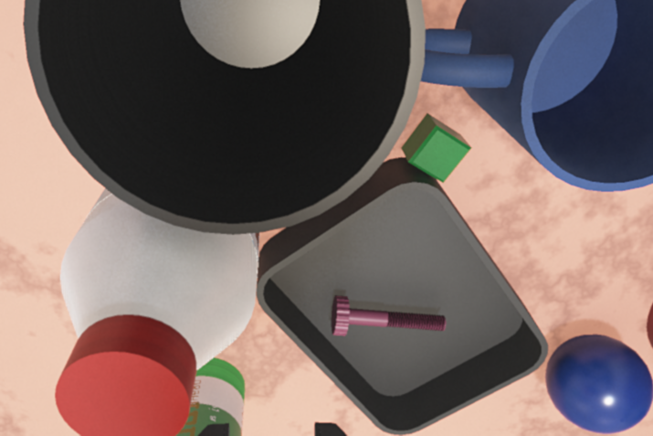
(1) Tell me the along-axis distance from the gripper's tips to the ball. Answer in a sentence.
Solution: Projected onto the approach axis, the distance from the fingertips to the ball comes to 8.9 centimetres.
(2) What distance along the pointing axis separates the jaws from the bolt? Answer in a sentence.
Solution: In the pointing direction, the distance still to close between the jaws and the bolt is 11.4 centimetres.
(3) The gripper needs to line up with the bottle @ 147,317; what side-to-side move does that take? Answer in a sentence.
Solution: The off-center distance of the bottle @ 147,317 from the gripper centerline is 2.9 centimetres to the left.
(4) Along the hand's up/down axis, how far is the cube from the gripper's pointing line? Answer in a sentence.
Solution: According to the wrist camera, the cube sits relative to the claw's center line at 3.5 centimetres up.
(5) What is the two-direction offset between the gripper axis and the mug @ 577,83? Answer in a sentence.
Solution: Aiming the tool tip at the mug @ 577,83 without moving forward requires 12.7 centimetres to the right and 5.7 centimetres up.
